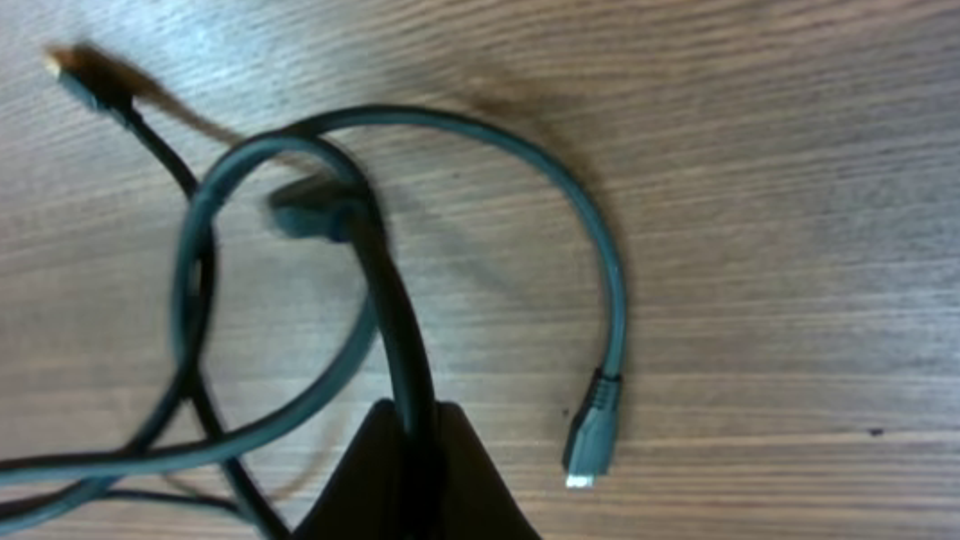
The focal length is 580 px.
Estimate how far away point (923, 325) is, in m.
0.159
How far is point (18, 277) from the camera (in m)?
0.259
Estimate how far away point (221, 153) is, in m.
0.202
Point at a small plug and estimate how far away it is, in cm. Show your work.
Pixel: (587, 460)
Edge pixels: (571, 425), (614, 437)
Size in pixels = sqrt((614 - 571)**2 + (437 - 425)**2) = 45 px
True size ~ 1.5 cm
Depth = focal length * true size / size in pixels = 580 * 1.5 / 45 = 19.3 cm
